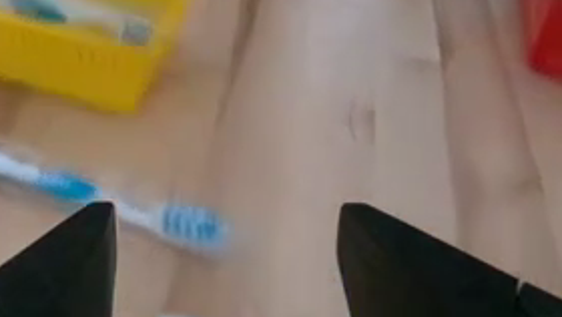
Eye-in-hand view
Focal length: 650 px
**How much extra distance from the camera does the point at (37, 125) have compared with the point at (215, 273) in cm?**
4.5 centimeters.

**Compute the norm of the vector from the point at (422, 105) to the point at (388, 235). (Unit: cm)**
33.8 centimeters.

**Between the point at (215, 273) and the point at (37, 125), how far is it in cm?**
13.5 centimeters.

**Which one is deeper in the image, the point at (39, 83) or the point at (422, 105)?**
The point at (422, 105).

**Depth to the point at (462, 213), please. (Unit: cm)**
36.1 centimeters.

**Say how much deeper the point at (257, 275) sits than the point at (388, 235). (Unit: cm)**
21.1 centimeters.

